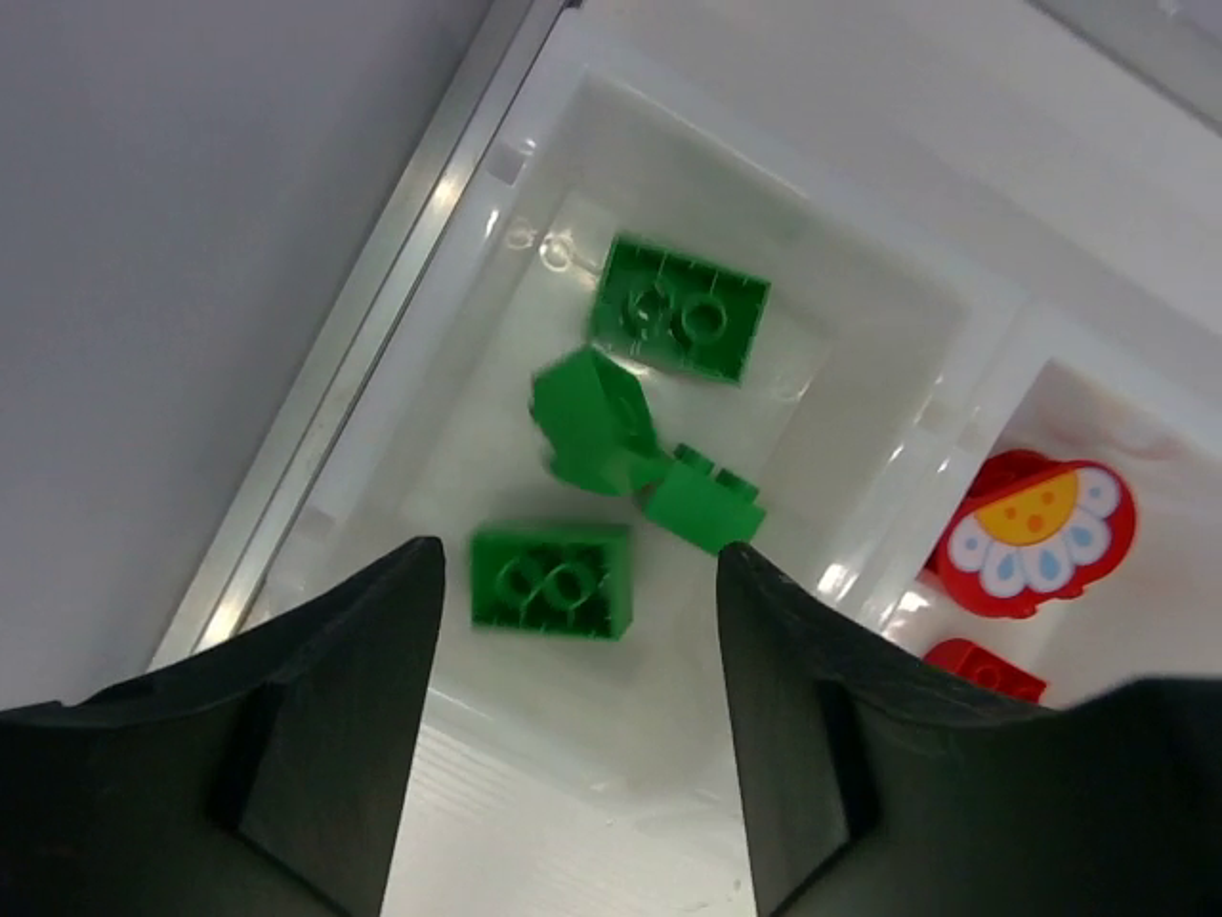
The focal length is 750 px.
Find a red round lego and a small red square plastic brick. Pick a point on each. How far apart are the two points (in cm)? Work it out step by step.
Red round lego: pixel (1041, 526), depth ≈ 21.8 cm
Small red square plastic brick: pixel (961, 658), depth ≈ 24.4 cm
Offset across the image ≈ 4.7 cm
Depth offset = 24.4 − 21.8 = 2.6 cm
Straight-line distance = √(offset across the image² + depth offset²) = √(4.7² + 2.6²) = 5.4 cm
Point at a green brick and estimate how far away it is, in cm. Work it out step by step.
Location: (558, 577)
Edge pixels: (470, 581), (631, 581)
Apparent size = 631 − 470 = 161 px
True size ≈ 4.8 cm
Distance = focal length × true size ÷ apparent size = 750 × 4.8 ÷ 161 = 22.4 cm
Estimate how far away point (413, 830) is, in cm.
26.1
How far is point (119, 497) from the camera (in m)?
0.210
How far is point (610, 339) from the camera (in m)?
0.220
